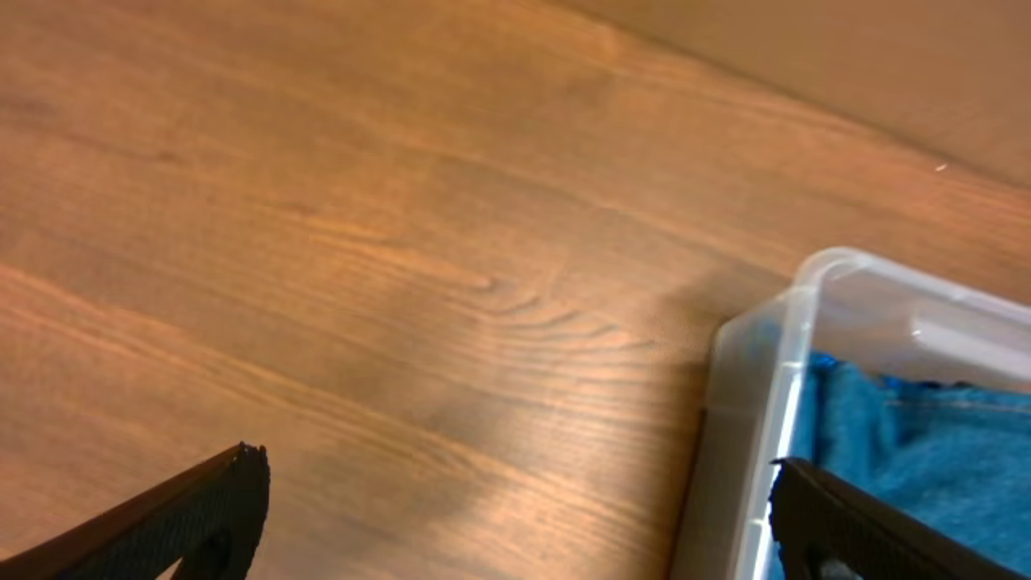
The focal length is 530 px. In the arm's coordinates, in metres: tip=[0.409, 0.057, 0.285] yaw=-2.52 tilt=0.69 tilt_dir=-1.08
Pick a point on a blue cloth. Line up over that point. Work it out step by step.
Blue cloth: pixel (925, 442)
Going straight down, the gripper lands at: (470, 426)
Offset right in the image ≈ 0.295 m
Offset up in the image ≈ -0.007 m
Image right, in the arm's axes = (cos(yaw), sin(yaw)) = (cos(-2.52), sin(-2.52)) = (-0.813, -0.582)
Image up, in the arm's axes = (-sin(yaw), cos(yaw)) = (0.582, -0.813)
Move = offset right × image right + offset up × image up = 0.295 × (-0.813, -0.582) + (-0.007) × (0.582, -0.813) = (-0.244, -0.166) m
Target = tip + move = (0.409, 0.057) + (-0.244, -0.166) = (0.165, -0.109) m
Distance to move = √((-0.244)² + (-0.166)²) = 0.295 m
Lined up already (within 0.02 m)? 0.295 ≥ 0.02, so no
